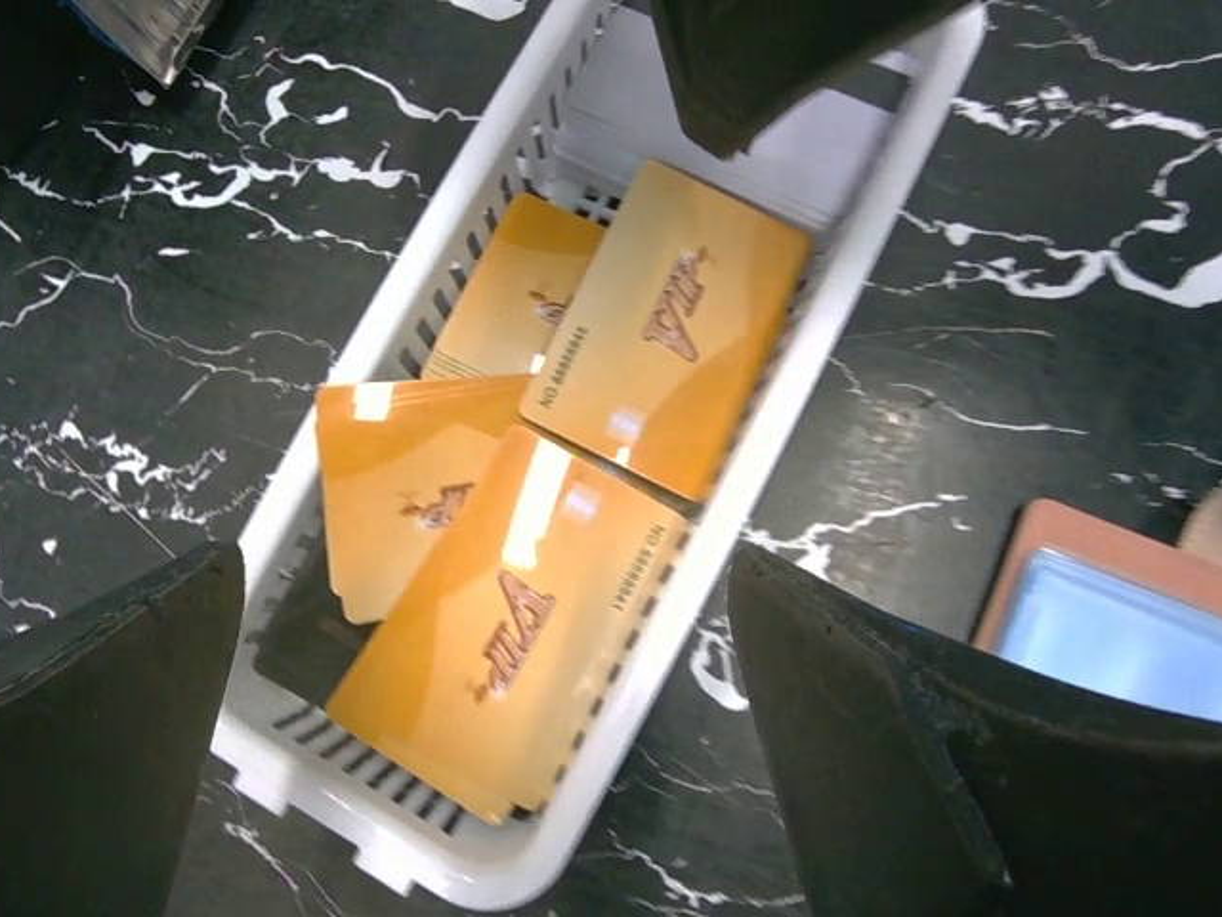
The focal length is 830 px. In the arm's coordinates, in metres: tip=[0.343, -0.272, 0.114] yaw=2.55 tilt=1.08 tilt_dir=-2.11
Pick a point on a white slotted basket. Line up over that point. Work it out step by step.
White slotted basket: pixel (310, 768)
Spot straight below the gripper: (510, 586)
Gap right in the image ≈ -0.048 m
Gap up in the image ≈ -0.045 m
Image right, in the arm's axes = (cos(yaw), sin(yaw)) = (cos(2.55), sin(2.55)) = (-0.830, 0.558)
Image up, in the arm's axes = (-sin(yaw), cos(yaw)) = (-0.558, -0.830)
Move = gap right · image right + gap up · image up = -0.048 · (-0.830, 0.558) + (-0.045) · (-0.558, -0.830) = (0.065, 0.011) m
New position = tip + move = (0.343, -0.272) + (0.065, 0.011) = (0.408, -0.261) m
Distance to move = √(0.065² + 0.011²) = 0.066 m
Lined up to begin with (within 0.02 m)? 0.066 ≥ 0.02, so no
